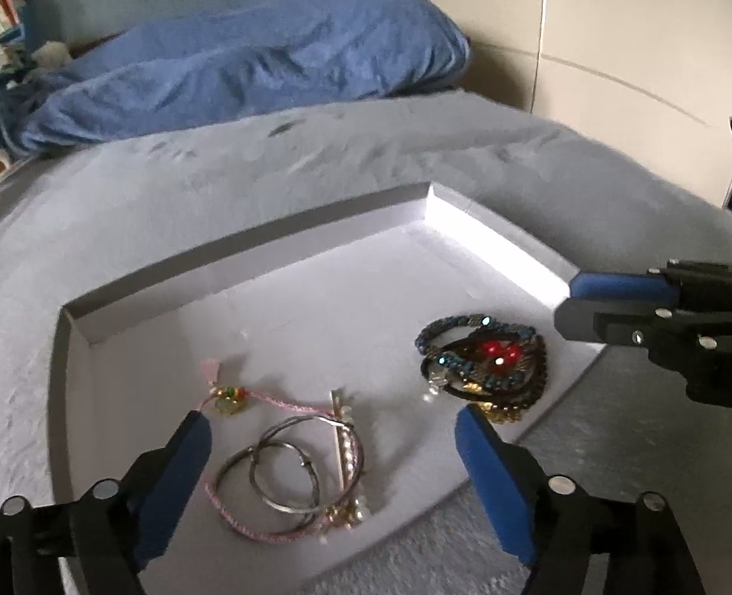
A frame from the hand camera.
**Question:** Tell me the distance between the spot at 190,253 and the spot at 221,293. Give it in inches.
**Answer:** Around 1.4 in, point to point.

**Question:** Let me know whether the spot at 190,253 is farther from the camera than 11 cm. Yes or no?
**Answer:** Yes

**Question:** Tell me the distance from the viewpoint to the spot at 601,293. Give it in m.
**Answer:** The depth is 0.154 m.

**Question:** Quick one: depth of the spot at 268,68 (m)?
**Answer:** Roughly 0.750 m from the viewpoint.

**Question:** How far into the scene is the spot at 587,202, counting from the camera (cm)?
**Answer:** Close to 38.0 cm.

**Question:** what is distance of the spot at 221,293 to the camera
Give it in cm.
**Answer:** I'd estimate 22.6 cm.

